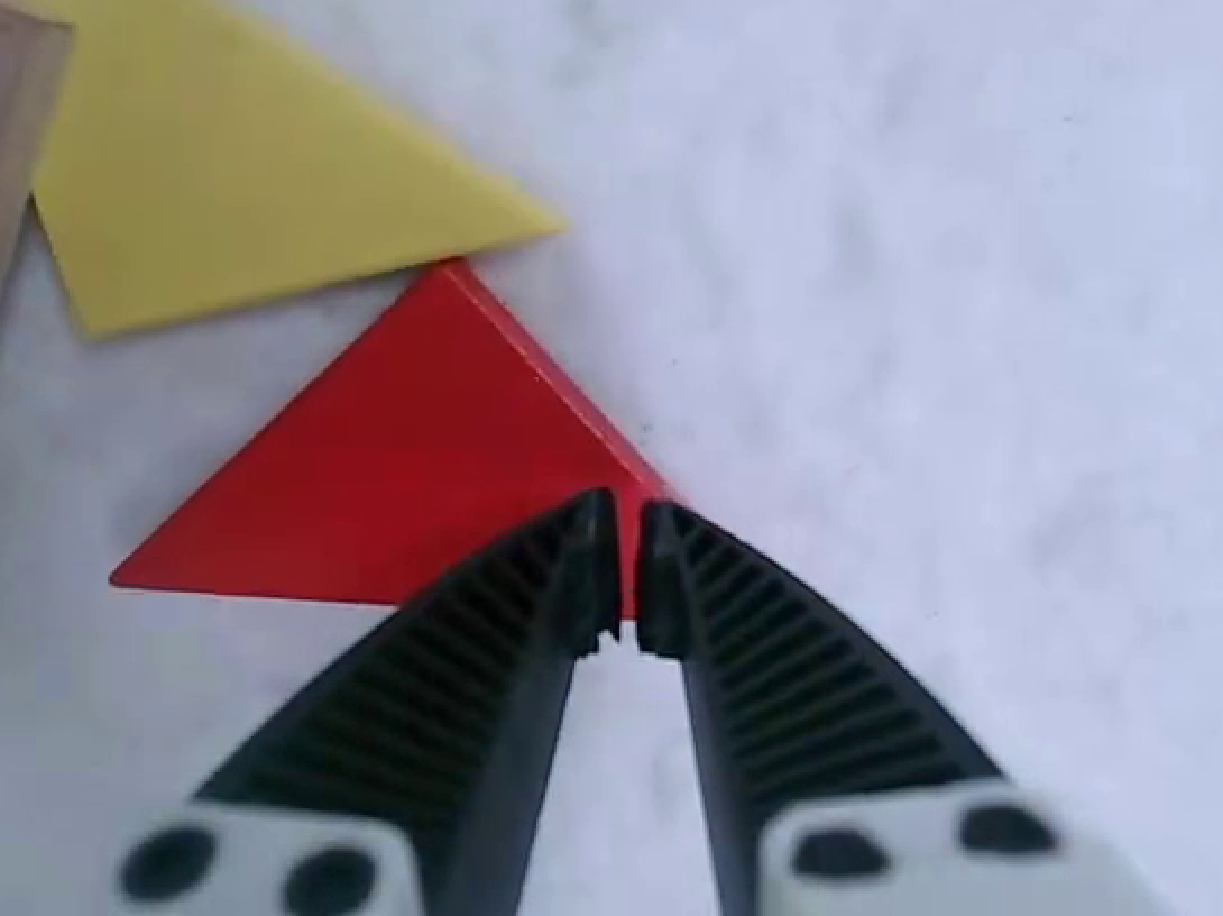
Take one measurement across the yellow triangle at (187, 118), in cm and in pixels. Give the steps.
Actual size ≈ 4.5 cm
Edges: (73, 294), (252, 20)
Size in the image = √((252 − 73)² + (294 − 20)²) = 327 px
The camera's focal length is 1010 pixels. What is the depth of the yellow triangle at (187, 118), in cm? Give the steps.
Distance = focal length × actual size / size in the image = 1010 × 4.5 / 327 = 13.9 cm
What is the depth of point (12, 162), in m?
0.136
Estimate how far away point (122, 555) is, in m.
0.154
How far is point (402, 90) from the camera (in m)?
0.137
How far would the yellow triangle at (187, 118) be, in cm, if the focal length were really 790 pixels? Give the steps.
Distance = focal length × actual size / size in the image = 790 × 4.5 / 327 = 10.9 cm
